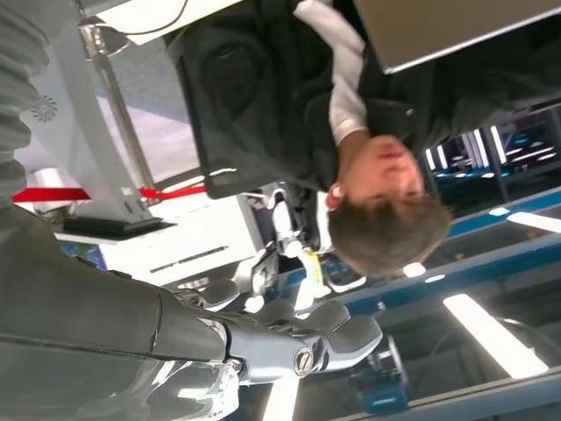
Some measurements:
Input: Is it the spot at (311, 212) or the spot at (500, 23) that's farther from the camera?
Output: the spot at (311, 212)
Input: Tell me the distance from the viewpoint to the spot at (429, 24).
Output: 1.0 ft
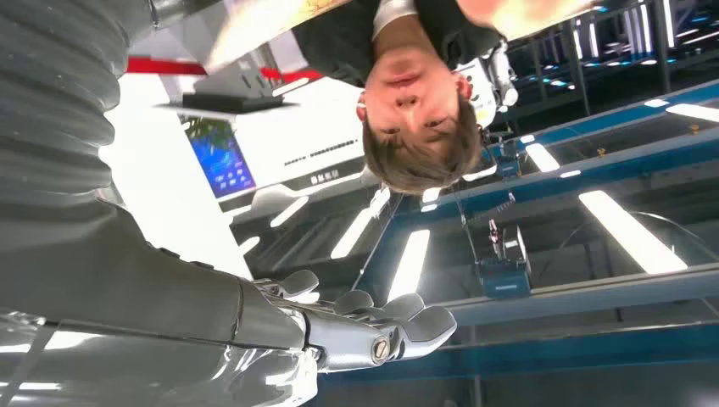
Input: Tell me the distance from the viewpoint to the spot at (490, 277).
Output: 6.8 ft
